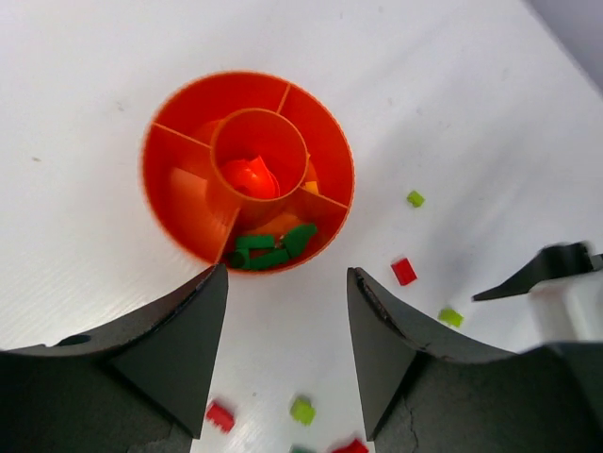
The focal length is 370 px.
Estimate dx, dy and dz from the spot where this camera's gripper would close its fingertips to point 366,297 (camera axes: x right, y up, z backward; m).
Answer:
(0.025, -0.002, 0.041)

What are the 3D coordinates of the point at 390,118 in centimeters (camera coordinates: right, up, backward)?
(10.0, 12.3, -40.9)

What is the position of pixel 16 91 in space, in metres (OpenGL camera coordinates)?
(-0.243, 0.118, -0.312)

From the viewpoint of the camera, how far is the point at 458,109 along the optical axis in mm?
438

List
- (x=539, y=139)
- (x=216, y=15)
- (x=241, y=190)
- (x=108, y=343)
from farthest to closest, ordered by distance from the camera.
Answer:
(x=539, y=139)
(x=216, y=15)
(x=241, y=190)
(x=108, y=343)

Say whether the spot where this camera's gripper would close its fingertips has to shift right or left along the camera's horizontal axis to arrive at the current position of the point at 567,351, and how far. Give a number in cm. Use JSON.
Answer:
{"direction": "right", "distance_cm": 3.0}

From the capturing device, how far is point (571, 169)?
470 mm

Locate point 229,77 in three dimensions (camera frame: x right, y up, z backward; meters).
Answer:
(-0.052, 0.110, -0.267)

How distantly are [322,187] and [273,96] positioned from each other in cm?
8.5

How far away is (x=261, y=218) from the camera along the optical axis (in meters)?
0.278

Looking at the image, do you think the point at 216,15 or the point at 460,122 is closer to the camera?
the point at 216,15

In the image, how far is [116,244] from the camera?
30.9cm

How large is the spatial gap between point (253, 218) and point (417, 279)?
0.650ft

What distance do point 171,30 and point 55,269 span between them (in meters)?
0.248

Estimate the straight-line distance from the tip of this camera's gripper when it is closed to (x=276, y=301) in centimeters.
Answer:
19.4

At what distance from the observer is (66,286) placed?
29.3cm

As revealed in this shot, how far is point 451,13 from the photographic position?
46.7 centimetres

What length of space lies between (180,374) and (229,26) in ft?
1.239

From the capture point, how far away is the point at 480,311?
39.2 centimetres

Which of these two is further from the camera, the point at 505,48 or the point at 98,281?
the point at 505,48

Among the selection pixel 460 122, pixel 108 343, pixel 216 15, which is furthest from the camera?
pixel 460 122

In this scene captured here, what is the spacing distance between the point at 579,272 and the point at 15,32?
1.529 ft

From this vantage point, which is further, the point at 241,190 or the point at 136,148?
the point at 136,148

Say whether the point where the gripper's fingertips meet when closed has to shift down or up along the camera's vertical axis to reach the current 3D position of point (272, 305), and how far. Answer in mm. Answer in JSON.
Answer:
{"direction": "down", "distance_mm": 51}

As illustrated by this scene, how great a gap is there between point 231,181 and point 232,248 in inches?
2.08

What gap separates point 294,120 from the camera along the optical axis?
12.14 inches

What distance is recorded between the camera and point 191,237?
0.298 m
